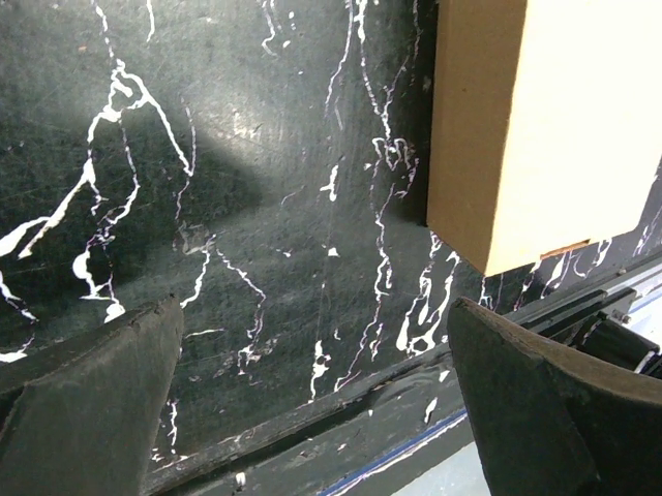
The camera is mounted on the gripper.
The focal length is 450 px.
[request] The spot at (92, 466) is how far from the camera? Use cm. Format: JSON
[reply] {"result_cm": 9.0}
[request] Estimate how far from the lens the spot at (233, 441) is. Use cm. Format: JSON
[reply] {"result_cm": 23.3}
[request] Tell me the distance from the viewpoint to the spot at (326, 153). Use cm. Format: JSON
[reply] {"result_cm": 18.5}
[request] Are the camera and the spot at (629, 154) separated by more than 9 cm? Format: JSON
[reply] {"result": true}
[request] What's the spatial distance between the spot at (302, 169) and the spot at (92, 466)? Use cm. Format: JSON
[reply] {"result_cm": 12.6}
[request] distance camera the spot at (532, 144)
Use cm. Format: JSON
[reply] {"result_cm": 17.4}
